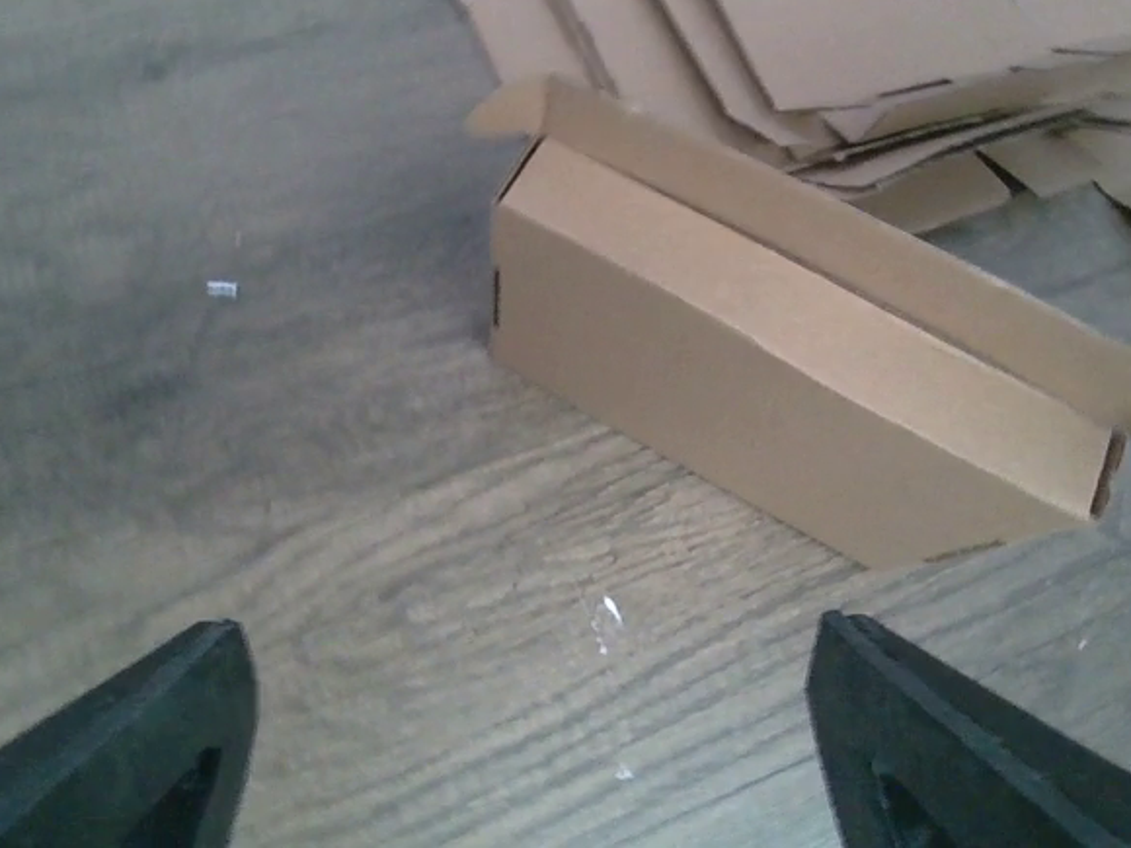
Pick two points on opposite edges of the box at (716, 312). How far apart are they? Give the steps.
Physical size ≈ 19.8 cm
Opposite edges: (498, 202), (1103, 509)
Size in pixels = √((1103 − 498)² + (509 − 202)²) = 678 px
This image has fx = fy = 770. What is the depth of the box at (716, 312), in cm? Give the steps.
Depth = focal length × physical size / size in pixels = 770 × 19.8 / 678 = 22.5 cm
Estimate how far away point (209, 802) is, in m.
0.083
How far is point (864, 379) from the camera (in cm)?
22.5
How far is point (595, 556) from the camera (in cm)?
33.2
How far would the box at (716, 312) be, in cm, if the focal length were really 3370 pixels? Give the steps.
Depth = focal length × physical size / size in pixels = 3370 × 19.8 / 678 = 98.4 cm
